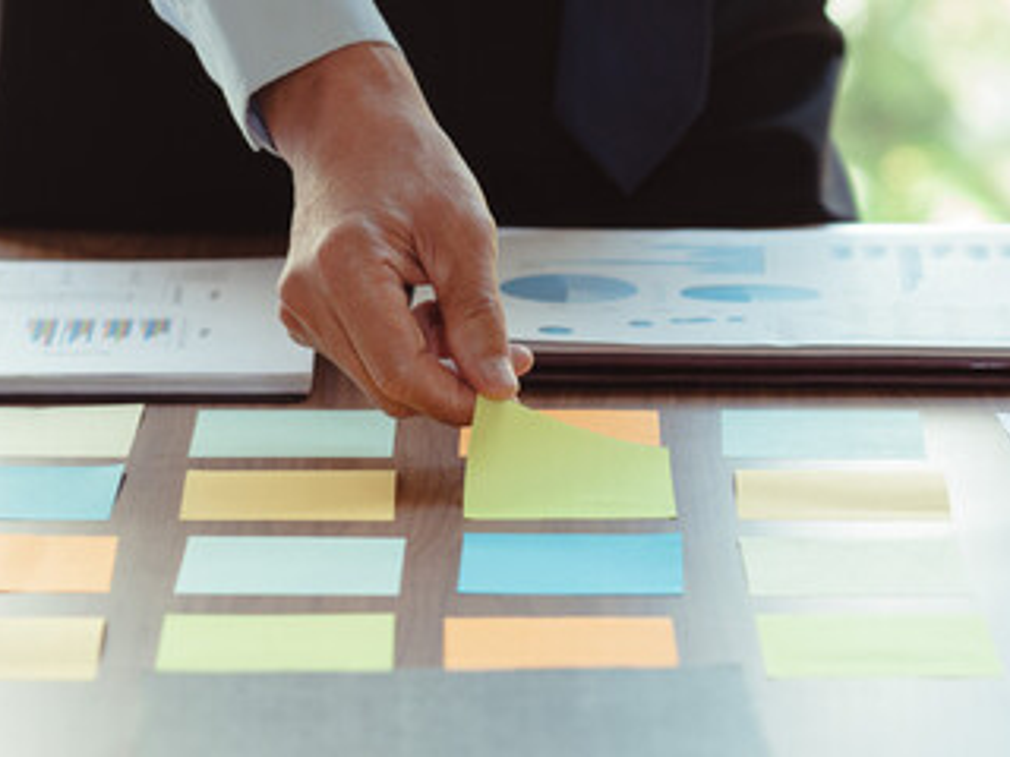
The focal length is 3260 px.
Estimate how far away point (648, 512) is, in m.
1.151
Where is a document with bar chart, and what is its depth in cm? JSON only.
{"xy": [841, 301], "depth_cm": 135.9}
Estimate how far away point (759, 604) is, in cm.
107.9
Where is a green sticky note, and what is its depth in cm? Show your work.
Position in the image: (879, 648)
Opposite edges: (759, 645), (992, 648)
Size in pixels = sqrt((992 - 759)**2 + (648 - 645)**2) = 233 px
Actual size ~ 7.5 cm
Distance = focal length * actual size / size in pixels = 3260 * 7.5 / 233 = 104.9 cm
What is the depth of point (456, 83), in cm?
147.4
